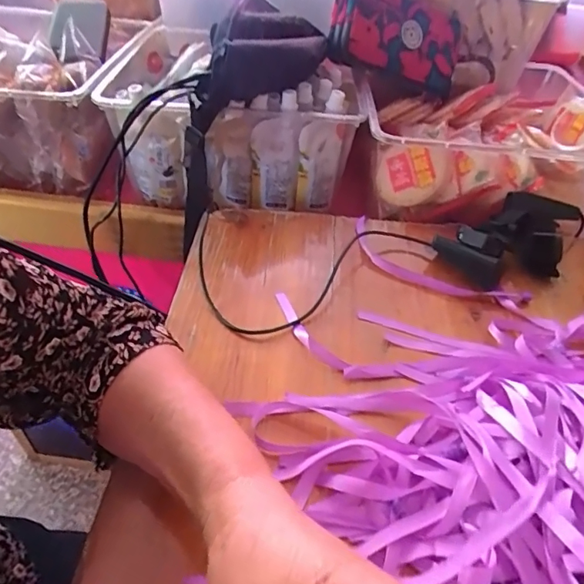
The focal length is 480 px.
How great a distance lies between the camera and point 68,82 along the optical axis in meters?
0.566

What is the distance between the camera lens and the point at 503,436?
0.319 meters

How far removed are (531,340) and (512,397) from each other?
0.298ft

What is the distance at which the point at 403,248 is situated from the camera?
52.1 centimetres

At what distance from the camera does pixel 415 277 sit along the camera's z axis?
470 millimetres

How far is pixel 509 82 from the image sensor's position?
0.812m

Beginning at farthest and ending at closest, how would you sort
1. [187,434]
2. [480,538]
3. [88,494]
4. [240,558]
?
[88,494]
[480,538]
[187,434]
[240,558]

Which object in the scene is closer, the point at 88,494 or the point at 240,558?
the point at 240,558

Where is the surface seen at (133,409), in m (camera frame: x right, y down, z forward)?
(-0.089, 0.066, 0.272)

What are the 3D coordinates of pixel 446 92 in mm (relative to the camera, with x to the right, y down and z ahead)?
(223, -288, 696)

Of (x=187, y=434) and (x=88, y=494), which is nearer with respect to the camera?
(x=187, y=434)

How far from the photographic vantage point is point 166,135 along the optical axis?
550 millimetres

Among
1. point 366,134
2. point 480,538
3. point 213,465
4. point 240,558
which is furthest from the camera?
point 366,134

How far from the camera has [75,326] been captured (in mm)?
304

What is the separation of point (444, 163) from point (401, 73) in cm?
16.9

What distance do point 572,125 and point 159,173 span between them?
52.0 centimetres

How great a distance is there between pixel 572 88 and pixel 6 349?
0.752 metres

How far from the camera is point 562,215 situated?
525 millimetres

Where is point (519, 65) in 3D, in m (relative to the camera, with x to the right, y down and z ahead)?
(0.359, -0.357, 0.760)

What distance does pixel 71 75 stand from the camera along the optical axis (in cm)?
56.4

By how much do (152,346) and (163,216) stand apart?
0.312 m

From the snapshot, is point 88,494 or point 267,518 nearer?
point 267,518

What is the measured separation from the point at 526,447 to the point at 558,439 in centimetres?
2.1
